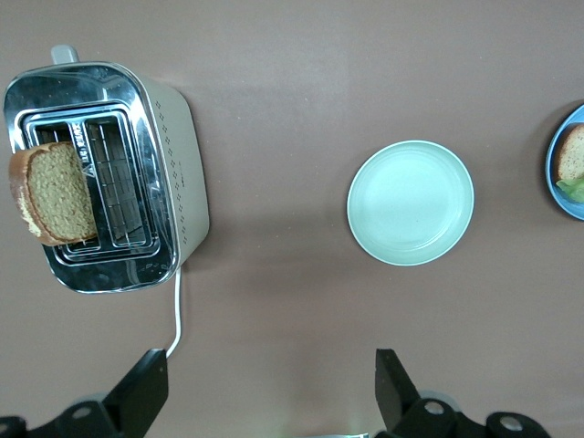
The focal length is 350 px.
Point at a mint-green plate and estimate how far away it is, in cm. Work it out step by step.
Position in the image: (411, 203)
Edge pixels: (348, 203), (473, 203)
Apparent size = 473 - 348 = 125 px
Real size ≈ 19.8 cm
Depth = focal length × real size / apparent size = 350 × 19.8 / 125 = 55.4 cm
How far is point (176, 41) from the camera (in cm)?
51.3
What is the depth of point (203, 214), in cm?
52.3
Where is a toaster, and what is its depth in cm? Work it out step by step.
Position in the image: (126, 122)
Edge pixels: (79, 62), (150, 286)
Apparent size = √((150 - 79)² + (286 - 62)²) = 235 px
Real size ≈ 24.5 cm
Depth = focal length × real size / apparent size = 350 × 24.5 / 235 = 36.5 cm
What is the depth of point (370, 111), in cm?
54.0
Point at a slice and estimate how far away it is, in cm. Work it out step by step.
Position in the image: (49, 191)
Edge pixels: (38, 146), (63, 244)
Apparent size = √((63 - 38)² + (244 - 146)²) = 101 px
Real size ≈ 10.1 cm
Depth = focal length × real size / apparent size = 350 × 10.1 / 101 = 35.0 cm
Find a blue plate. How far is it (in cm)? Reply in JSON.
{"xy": [560, 198], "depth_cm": 55.7}
